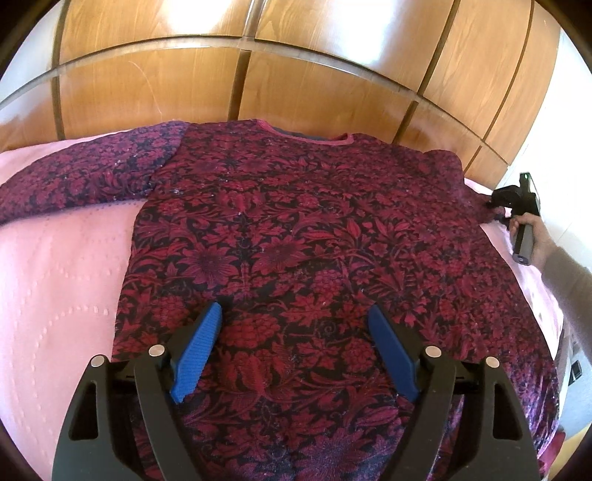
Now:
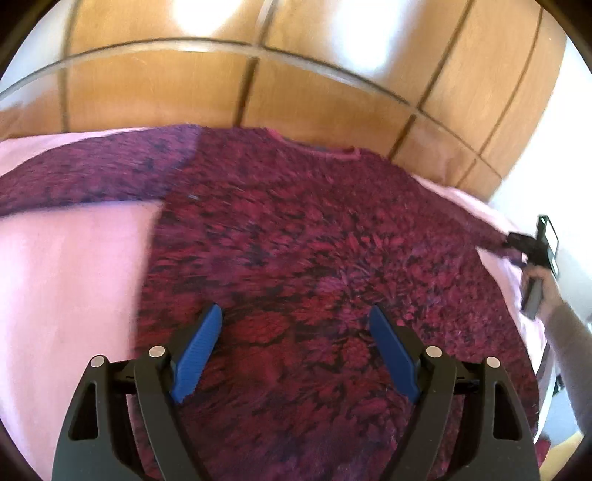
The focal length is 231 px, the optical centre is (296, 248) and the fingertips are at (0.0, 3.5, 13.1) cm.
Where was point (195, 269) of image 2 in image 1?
[181, 270]
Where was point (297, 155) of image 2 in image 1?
[288, 143]
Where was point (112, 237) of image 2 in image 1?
[95, 239]
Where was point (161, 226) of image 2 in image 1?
[144, 224]
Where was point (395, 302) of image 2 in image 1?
[404, 295]
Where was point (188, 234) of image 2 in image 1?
[172, 230]
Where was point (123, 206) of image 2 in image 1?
[107, 207]
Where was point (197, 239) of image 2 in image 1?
[181, 236]
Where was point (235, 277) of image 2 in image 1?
[223, 277]
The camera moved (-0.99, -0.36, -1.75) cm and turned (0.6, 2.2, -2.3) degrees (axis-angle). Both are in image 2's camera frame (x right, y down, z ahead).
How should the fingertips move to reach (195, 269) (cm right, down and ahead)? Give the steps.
Same point in image 1: (181, 270)
Lens distortion: too large to triangulate
Depth ≈ 13.8 cm
Right of the camera ≈ -6.5 cm
Down from the camera ≈ 1.4 cm
From the fingertips = (right, down, depth) - fingertips = (-6.5, 1.4, 13.8) - (0.0, 3.5, 13.1) = (-6.5, -2.1, 0.7) cm
Would closing now pinch that exact spot? no
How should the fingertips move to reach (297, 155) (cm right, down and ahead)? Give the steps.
Same point in image 1: (288, 143)
Lens distortion: too large to triangulate
Depth ≈ 27.2 cm
Right of the camera ≈ 0.1 cm
Down from the camera ≈ -11.7 cm
From the fingertips = (right, down, depth) - fingertips = (0.1, -11.7, 27.2) - (0.0, 3.5, 13.1) = (0.1, -15.2, 14.1) cm
Would closing now pinch that exact spot? no
